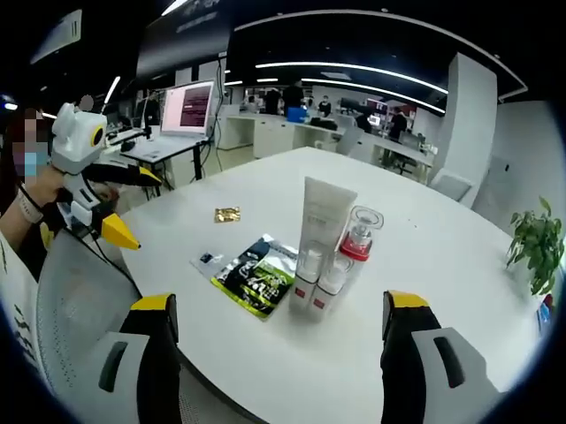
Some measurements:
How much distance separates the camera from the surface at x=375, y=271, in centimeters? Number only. 33.2
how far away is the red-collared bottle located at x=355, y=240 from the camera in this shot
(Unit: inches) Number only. 7.8
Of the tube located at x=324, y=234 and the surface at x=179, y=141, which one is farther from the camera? surface at x=179, y=141
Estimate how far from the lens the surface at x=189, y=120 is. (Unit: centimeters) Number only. 63.7
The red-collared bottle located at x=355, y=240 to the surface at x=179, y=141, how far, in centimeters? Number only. 71.0
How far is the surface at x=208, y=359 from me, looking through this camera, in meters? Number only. 0.176
